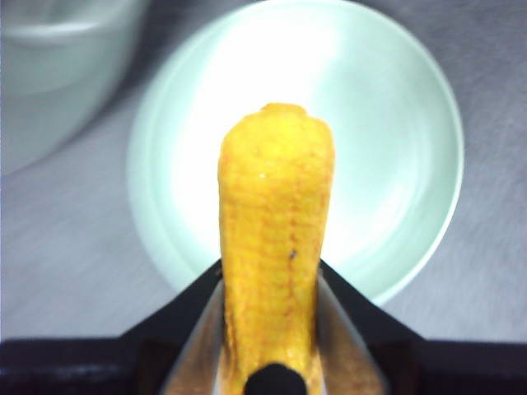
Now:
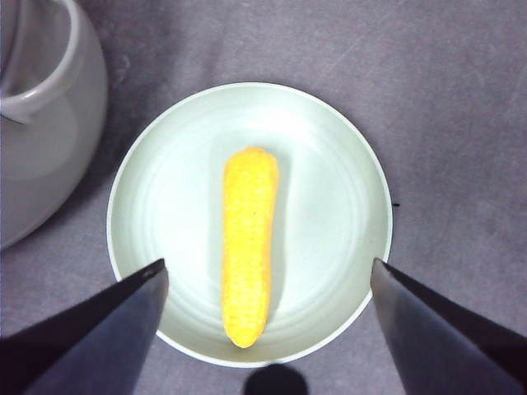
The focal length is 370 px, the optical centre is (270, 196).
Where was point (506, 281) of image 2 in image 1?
out of view
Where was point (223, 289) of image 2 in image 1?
hidden
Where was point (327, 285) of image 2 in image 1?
[366, 248]
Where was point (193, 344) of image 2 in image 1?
hidden
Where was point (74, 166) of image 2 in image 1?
[100, 86]
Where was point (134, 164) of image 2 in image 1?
[172, 89]
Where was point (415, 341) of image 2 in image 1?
on the gripper
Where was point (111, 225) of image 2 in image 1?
[144, 162]
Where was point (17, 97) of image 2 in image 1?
[52, 28]
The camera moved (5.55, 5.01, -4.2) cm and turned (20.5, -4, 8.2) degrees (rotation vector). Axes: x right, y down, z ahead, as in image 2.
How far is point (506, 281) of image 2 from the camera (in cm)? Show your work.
In image 1: out of view, so can't triangulate
Depth ≈ 27.4 cm
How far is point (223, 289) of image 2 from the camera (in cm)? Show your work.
In image 1: hidden, so can't triangulate
Depth ≈ 24.8 cm
